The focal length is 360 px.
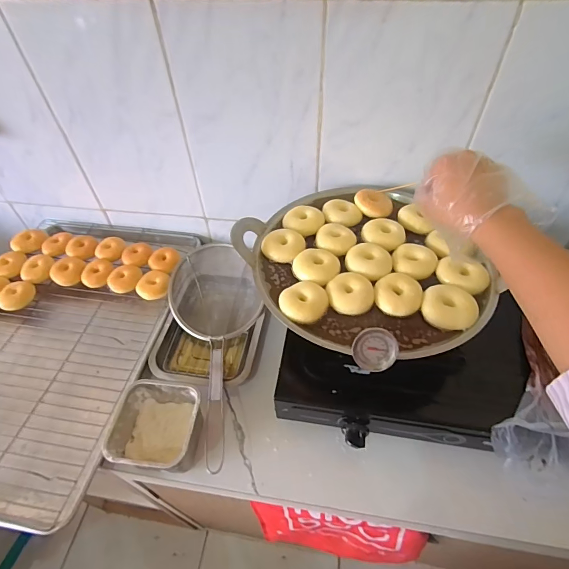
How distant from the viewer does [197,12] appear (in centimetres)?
52.0

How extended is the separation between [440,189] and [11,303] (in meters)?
0.790

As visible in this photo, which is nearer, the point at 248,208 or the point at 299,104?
the point at 299,104

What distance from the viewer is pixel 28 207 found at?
34.34 inches

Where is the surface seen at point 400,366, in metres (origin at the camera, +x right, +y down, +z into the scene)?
(0.178, 0.126, 0.554)

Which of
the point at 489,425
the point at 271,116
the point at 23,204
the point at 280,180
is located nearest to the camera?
the point at 489,425

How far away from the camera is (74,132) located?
69.4 cm

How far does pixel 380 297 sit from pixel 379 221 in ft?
0.522

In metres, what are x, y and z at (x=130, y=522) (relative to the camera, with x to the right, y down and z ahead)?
(-0.475, 0.732, 1.110)

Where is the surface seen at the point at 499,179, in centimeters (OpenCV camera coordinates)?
(22.1, -10.8, 37.1)

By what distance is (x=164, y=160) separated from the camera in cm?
71.6

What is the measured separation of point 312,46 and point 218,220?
1.325ft

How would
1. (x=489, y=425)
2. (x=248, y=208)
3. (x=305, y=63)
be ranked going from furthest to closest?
1. (x=248, y=208)
2. (x=305, y=63)
3. (x=489, y=425)

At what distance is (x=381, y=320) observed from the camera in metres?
0.488

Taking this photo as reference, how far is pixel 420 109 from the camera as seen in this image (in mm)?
577

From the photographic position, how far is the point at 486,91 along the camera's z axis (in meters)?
0.543

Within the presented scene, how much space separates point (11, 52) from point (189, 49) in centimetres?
30.6

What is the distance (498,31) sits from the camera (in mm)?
487

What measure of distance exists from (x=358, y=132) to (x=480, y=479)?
579 mm

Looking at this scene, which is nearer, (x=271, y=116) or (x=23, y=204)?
(x=271, y=116)

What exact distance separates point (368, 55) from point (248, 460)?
0.637 m

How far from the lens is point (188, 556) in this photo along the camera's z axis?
1058 mm
